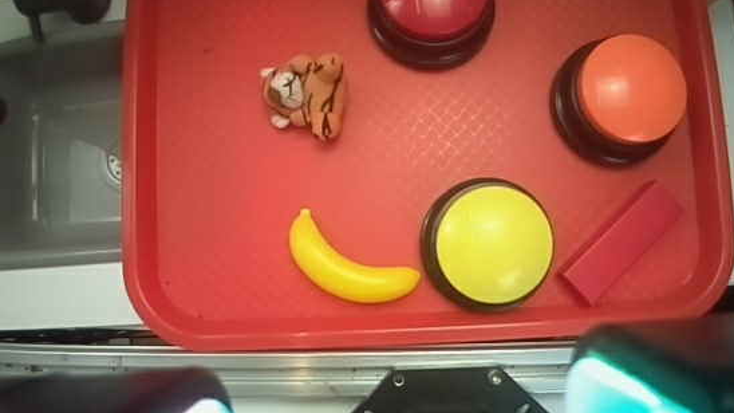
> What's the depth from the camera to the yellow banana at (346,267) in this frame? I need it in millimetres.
278
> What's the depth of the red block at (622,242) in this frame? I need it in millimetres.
282
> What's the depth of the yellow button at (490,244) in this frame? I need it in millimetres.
260
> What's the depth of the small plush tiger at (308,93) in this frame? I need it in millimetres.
269
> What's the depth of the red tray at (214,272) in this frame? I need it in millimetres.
289
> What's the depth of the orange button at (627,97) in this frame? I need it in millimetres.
263
